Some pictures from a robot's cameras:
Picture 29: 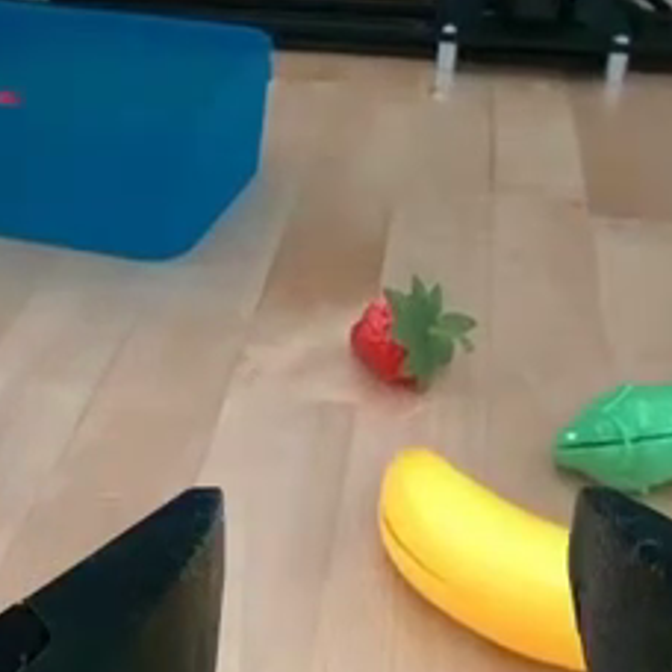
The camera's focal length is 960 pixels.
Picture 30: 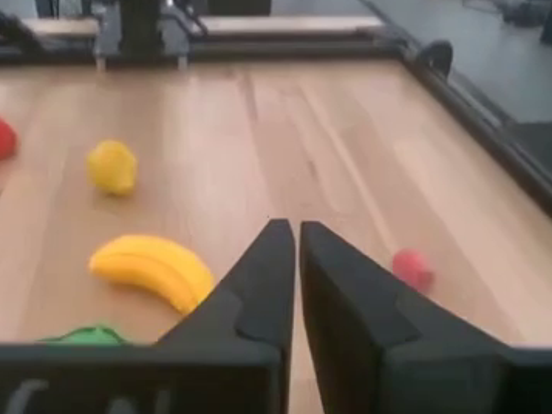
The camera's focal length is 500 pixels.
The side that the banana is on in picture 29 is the right.
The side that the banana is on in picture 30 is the left.
